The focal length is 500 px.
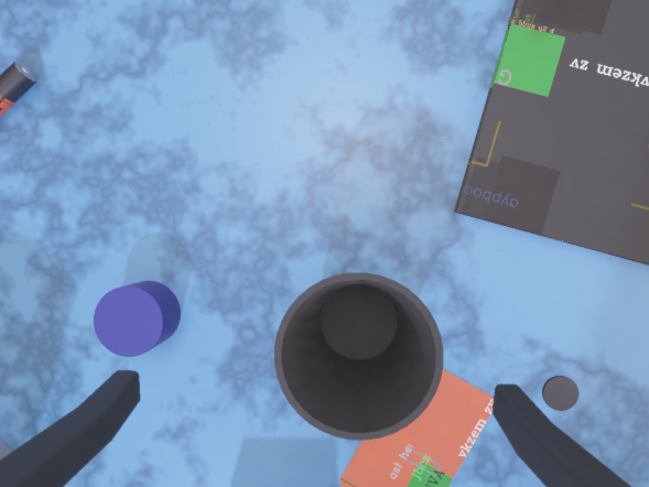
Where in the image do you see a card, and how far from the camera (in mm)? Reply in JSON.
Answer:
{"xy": [421, 450], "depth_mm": 276}

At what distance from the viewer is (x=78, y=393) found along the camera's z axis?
0.953ft

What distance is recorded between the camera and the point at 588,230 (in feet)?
0.844

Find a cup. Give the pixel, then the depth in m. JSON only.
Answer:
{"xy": [358, 356], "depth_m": 0.274}

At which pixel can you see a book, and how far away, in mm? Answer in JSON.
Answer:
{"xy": [585, 118], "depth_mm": 255}

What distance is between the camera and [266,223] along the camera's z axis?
0.279m

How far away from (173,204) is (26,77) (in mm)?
105

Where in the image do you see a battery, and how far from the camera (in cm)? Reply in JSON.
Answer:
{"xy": [1, 96], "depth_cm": 27.4}

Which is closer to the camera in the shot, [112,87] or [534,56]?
[534,56]

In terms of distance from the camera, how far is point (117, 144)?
0.283 m

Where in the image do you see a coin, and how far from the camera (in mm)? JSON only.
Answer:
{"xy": [560, 392], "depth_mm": 268}

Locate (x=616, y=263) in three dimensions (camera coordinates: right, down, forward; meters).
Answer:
(0.157, 0.011, 0.266)

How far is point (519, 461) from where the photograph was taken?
0.897 ft

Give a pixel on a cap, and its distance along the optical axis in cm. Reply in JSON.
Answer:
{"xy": [137, 317], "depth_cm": 25.9}

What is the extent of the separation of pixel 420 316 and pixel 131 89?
0.204m

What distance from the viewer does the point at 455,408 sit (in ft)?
0.899

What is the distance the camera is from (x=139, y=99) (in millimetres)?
281

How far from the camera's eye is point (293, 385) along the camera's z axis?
20.8 centimetres

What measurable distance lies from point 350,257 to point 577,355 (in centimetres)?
13.4

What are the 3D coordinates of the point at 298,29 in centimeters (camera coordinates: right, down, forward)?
(-1.5, -11.8, 27.4)

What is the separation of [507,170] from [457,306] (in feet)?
0.255

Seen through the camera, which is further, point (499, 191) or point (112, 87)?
point (112, 87)
